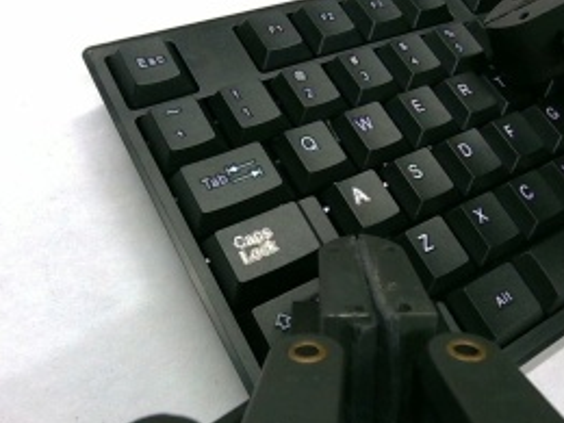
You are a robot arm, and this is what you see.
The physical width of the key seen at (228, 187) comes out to 1.6 cm.
